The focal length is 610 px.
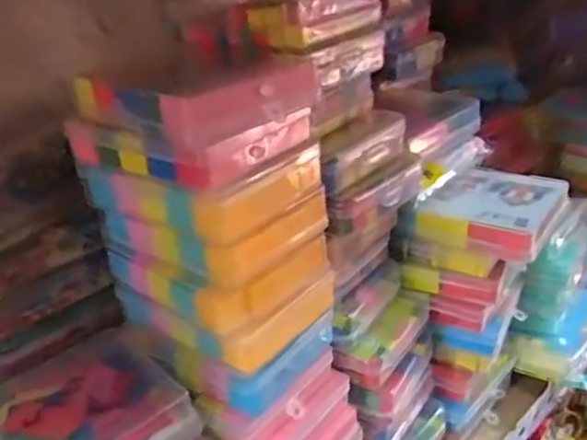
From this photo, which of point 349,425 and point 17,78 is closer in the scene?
point 349,425

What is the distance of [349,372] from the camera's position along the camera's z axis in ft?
1.35

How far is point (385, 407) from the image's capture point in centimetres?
42.0

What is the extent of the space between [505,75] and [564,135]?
0.381ft

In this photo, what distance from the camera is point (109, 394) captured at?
0.34m

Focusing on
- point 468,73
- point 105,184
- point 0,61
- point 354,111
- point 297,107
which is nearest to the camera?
point 297,107

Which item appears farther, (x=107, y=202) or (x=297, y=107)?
(x=107, y=202)

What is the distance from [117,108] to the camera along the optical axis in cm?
29.9

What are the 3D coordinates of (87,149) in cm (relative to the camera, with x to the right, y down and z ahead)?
(-11.0, -3.7, 32.5)

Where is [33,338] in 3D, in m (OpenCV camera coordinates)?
(-0.165, 0.075, 0.389)

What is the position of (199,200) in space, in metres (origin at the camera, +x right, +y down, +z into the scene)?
(-0.045, -0.009, 0.292)

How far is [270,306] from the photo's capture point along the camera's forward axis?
0.34 metres

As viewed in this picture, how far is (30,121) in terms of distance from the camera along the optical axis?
0.47m

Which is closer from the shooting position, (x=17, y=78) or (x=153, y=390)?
(x=153, y=390)

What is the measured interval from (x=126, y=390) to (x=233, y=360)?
0.07 m

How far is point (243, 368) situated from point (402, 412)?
0.507 feet

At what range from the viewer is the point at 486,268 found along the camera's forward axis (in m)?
0.43

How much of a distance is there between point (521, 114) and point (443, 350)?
32.7 centimetres

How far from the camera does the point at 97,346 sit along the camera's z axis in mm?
375

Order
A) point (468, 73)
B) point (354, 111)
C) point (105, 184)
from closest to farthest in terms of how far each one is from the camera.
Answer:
point (105, 184) < point (354, 111) < point (468, 73)

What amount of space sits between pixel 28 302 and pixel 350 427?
224 mm

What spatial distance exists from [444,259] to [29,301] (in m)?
0.29

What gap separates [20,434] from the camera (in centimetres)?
30.7
